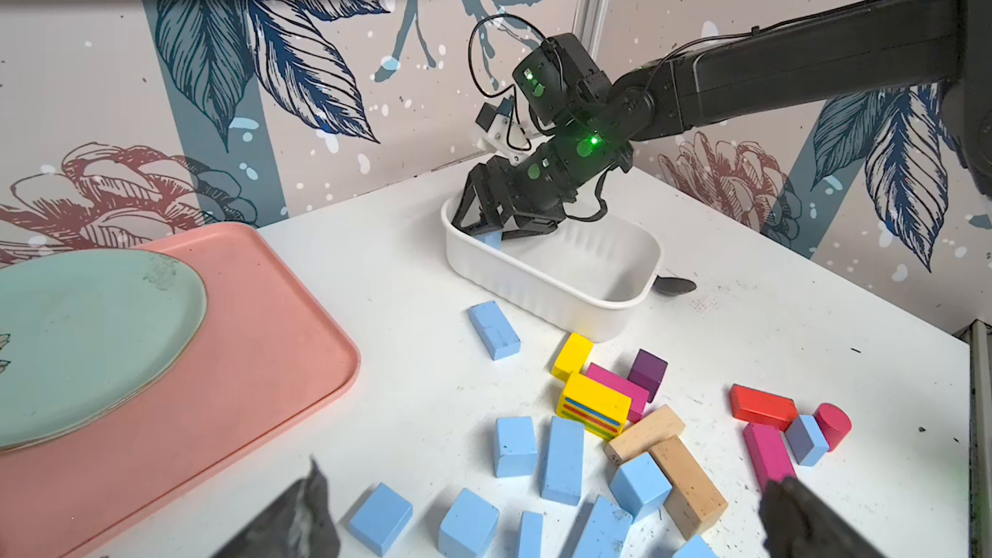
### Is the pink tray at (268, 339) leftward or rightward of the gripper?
left

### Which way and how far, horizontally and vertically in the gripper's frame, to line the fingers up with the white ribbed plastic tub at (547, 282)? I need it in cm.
1cm right; 16cm down

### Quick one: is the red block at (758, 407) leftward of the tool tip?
no

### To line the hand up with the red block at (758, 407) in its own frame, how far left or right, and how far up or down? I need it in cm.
21cm right; 25cm down

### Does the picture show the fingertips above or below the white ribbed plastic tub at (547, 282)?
below

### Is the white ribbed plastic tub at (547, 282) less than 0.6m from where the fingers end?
yes

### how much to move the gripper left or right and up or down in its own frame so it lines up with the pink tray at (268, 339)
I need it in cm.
25cm left; 18cm down

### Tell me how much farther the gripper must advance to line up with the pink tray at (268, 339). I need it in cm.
27cm

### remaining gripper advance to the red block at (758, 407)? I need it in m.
0.26m

